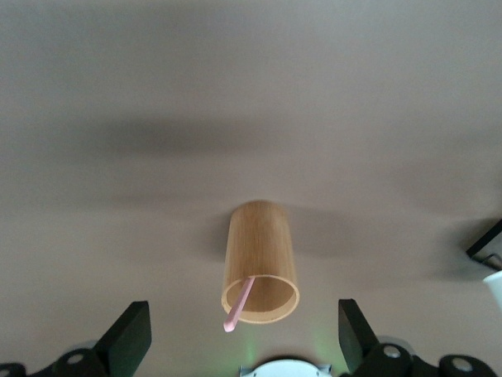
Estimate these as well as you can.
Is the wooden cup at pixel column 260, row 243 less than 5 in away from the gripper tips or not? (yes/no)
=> No.
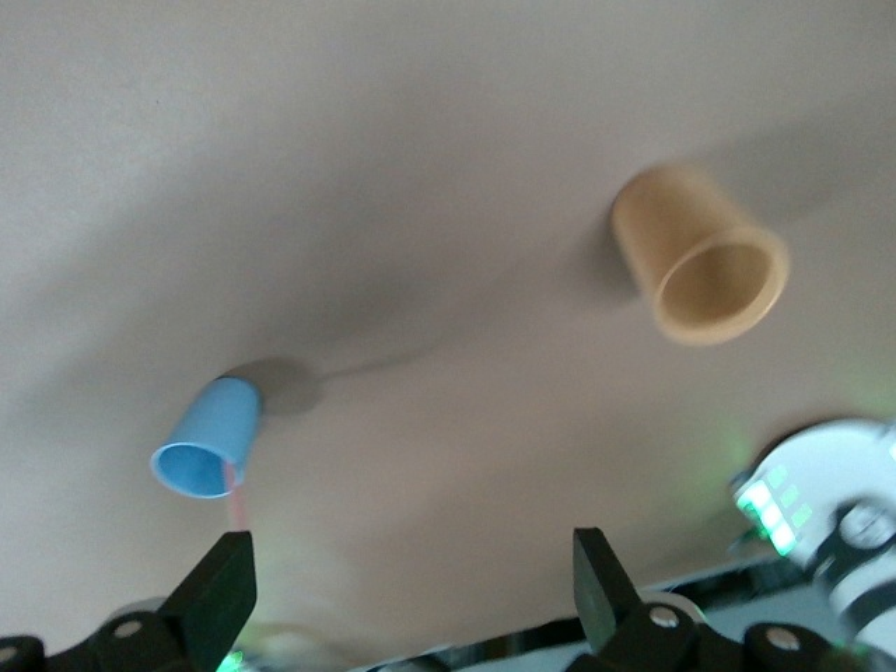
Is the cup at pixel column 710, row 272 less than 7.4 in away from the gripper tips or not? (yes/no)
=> No.
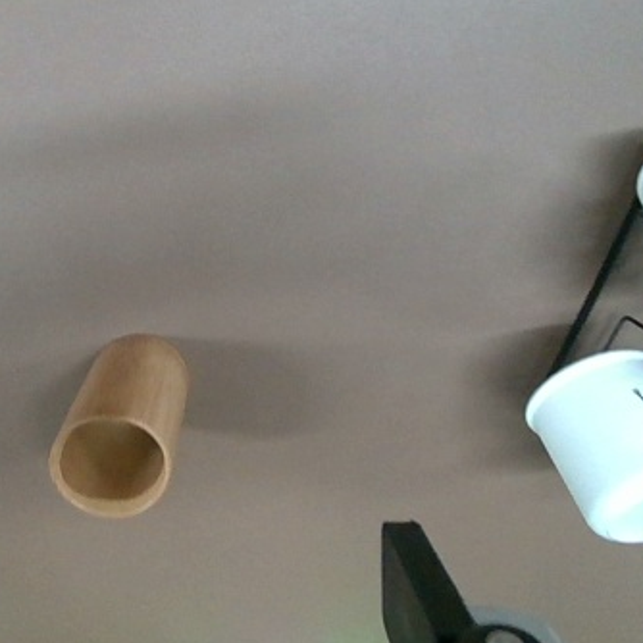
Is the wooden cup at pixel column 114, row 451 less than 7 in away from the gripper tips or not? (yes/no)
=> No.
